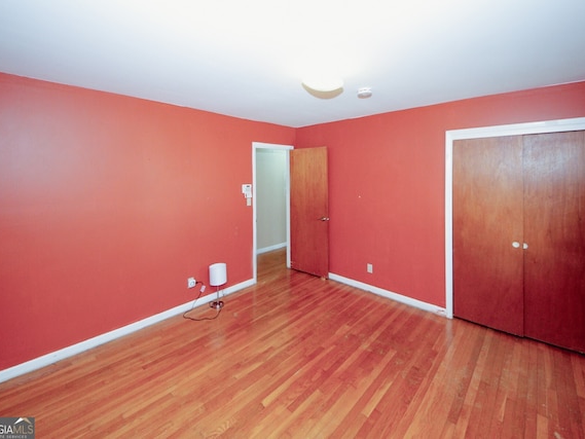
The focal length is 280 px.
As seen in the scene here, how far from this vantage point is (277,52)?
1.86 m

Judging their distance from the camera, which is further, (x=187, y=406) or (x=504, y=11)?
(x=187, y=406)

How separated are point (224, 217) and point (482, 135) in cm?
313

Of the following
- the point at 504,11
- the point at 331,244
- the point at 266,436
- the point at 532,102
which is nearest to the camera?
the point at 504,11

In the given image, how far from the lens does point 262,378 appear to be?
7.26 ft

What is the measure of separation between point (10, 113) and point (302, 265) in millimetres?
3780

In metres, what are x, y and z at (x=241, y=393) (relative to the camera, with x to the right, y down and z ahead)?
(-0.38, 1.29, 2.07)

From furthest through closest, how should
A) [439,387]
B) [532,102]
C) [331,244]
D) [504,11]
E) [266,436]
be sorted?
[331,244], [532,102], [439,387], [266,436], [504,11]

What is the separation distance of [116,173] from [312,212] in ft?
8.71

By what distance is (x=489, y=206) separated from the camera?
9.15 feet

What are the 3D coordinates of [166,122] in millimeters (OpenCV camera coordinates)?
(-1384, -1060, 3079)

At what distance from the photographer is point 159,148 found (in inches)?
120

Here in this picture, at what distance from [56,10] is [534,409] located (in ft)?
12.2

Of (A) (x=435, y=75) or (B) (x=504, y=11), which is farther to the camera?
(A) (x=435, y=75)

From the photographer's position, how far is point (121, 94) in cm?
273

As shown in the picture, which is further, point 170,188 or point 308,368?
point 170,188

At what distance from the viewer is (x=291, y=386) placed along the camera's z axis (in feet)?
6.99

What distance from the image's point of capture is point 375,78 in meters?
2.32

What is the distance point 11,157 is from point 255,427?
269 cm

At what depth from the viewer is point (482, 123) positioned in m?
2.78

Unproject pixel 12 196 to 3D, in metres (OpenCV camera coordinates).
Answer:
(-2.19, -0.18, 2.23)

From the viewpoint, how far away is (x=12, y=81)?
2.21 metres

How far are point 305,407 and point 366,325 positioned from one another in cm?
129
